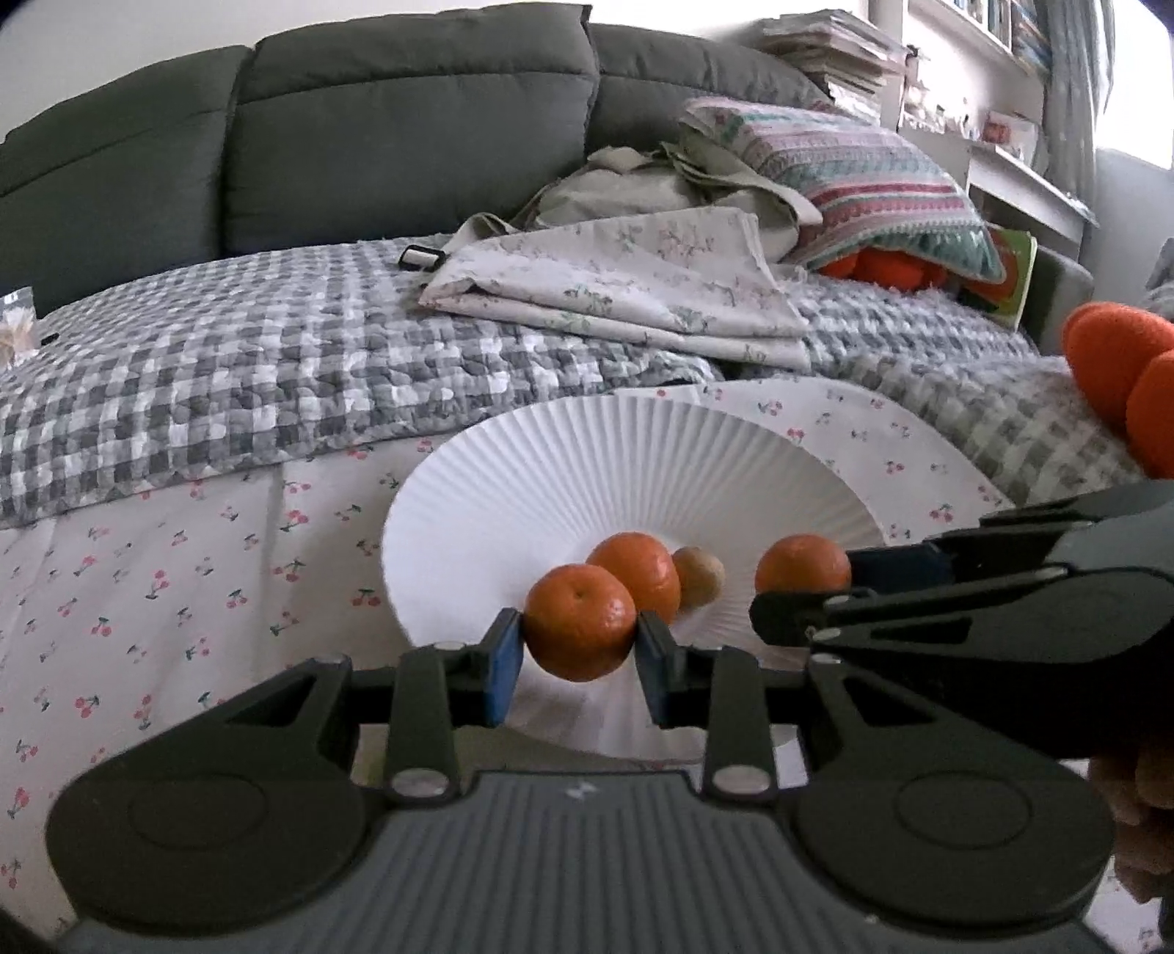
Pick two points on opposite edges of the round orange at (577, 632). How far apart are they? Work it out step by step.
Actual size ≈ 3.3 cm
Endpoints: (573, 680), (584, 564)
Size in the image = √((584 − 573)² + (680 − 564)²) = 117 px
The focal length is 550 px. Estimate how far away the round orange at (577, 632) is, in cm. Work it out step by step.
Depth = focal length × actual size / size in the image = 550 × 3.3 / 117 = 15.5 cm
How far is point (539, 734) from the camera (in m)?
0.143
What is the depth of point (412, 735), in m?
0.071
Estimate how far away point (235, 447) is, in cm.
29.2
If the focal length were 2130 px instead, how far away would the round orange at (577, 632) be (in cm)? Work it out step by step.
Depth = focal length × actual size / size in the image = 2130 × 3.3 / 117 = 60.1 cm
